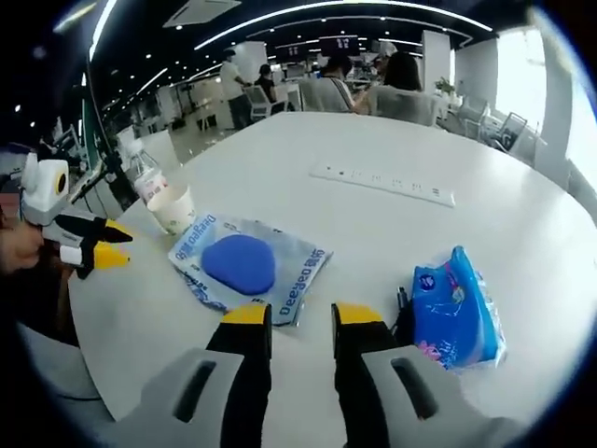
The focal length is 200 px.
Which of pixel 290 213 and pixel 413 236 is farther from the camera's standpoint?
pixel 290 213

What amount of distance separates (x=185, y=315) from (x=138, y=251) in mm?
196

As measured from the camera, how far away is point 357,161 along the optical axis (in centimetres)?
42.1

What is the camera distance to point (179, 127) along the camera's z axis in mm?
4467

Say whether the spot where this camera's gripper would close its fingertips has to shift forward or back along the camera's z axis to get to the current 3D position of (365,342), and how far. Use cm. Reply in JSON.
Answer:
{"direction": "back", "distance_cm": 5.9}

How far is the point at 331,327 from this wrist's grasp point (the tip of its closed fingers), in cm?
6.9

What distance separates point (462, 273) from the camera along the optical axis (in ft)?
0.439

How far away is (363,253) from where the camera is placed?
235mm

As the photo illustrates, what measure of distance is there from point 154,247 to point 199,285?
155 millimetres

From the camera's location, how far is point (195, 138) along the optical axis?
3.802 metres

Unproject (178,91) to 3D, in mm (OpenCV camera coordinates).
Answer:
(-3501, -3692, 3917)

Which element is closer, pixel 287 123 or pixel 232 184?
pixel 232 184

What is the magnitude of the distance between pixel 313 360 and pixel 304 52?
3.626m

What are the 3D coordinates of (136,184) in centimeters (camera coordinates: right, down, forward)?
(-26.0, -5.7, 22.7)

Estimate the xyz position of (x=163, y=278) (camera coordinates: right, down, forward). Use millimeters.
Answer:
(-201, 85, 229)

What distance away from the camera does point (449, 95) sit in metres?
1.801

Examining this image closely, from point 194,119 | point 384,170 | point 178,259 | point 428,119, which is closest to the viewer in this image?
point 178,259

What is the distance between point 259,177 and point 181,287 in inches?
10.70

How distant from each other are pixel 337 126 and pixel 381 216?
0.489 m

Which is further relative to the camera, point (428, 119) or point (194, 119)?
point (194, 119)

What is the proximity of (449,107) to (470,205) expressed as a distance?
279.5cm

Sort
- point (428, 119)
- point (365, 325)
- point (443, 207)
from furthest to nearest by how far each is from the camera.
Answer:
point (428, 119), point (443, 207), point (365, 325)

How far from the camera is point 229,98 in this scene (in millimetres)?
2779

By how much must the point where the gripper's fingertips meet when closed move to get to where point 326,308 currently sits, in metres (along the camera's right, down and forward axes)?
(0.015, 0.036, 0.061)

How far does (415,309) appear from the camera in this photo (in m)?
0.145

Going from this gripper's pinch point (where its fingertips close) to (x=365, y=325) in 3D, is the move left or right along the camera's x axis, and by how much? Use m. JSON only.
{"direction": "right", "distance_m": 0.019}

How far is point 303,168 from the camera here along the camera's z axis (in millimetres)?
417
